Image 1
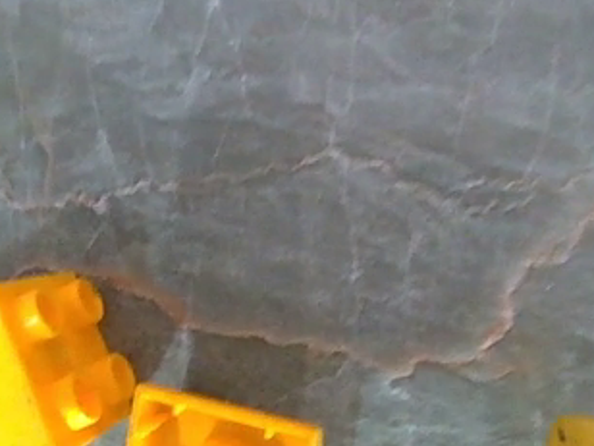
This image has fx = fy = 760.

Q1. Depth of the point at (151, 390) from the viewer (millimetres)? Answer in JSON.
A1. {"estimate_mm": 128}

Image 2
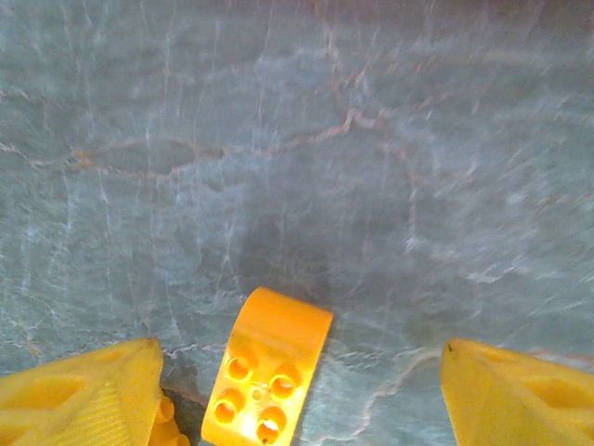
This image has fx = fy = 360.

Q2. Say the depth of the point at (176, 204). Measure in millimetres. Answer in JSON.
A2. {"estimate_mm": 155}

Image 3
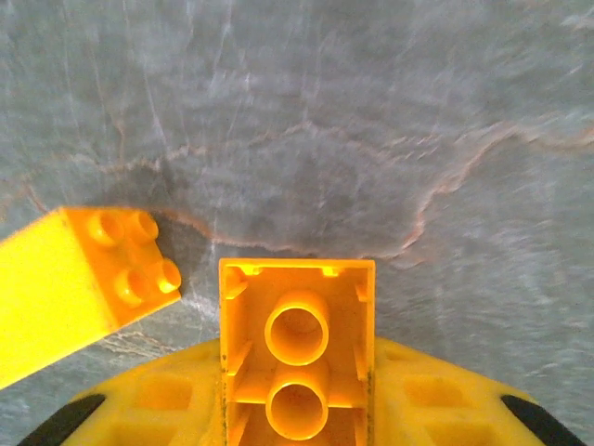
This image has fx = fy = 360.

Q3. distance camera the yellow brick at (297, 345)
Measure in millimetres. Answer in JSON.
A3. {"estimate_mm": 82}

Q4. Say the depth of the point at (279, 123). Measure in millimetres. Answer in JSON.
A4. {"estimate_mm": 108}

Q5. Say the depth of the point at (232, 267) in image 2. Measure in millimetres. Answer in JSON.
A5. {"estimate_mm": 149}

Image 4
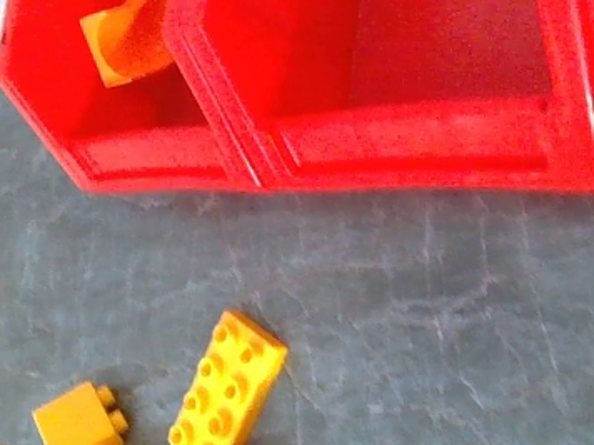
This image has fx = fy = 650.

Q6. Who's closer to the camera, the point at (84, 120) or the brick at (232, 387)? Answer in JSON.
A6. {"estimate": "brick at (232, 387)"}

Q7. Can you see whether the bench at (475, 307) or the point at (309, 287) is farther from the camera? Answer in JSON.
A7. {"estimate": "point at (309, 287)"}

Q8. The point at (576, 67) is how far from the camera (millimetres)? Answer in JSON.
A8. {"estimate_mm": 145}

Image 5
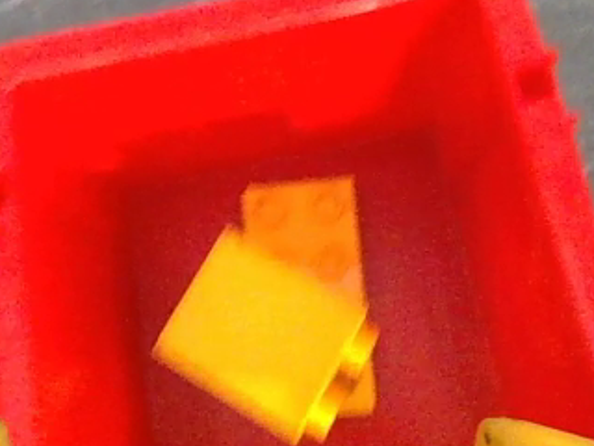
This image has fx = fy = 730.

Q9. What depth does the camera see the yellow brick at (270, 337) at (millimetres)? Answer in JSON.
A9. {"estimate_mm": 165}

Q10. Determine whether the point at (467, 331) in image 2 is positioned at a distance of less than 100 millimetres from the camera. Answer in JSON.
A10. {"estimate": false}

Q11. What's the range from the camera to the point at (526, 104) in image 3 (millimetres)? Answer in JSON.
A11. {"estimate_mm": 97}

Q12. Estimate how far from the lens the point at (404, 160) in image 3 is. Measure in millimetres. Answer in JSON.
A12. {"estimate_mm": 103}

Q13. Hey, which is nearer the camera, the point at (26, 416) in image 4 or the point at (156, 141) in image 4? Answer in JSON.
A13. {"estimate": "point at (156, 141) in image 4"}

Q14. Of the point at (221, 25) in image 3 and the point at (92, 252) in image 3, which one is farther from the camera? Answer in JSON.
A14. {"estimate": "point at (221, 25) in image 3"}

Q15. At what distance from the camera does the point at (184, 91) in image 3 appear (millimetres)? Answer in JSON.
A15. {"estimate_mm": 113}

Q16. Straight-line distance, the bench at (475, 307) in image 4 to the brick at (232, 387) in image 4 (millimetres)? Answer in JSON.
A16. {"estimate_mm": 105}

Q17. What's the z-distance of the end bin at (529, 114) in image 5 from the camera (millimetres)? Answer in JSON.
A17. {"estimate_mm": 143}

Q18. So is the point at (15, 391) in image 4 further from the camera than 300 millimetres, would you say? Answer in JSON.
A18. {"estimate": true}

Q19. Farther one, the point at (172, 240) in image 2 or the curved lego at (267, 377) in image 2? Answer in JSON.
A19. {"estimate": "point at (172, 240) in image 2"}

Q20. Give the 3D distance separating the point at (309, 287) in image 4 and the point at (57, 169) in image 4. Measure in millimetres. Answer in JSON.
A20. {"estimate_mm": 204}

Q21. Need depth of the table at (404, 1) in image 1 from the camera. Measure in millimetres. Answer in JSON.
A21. {"estimate_mm": 143}

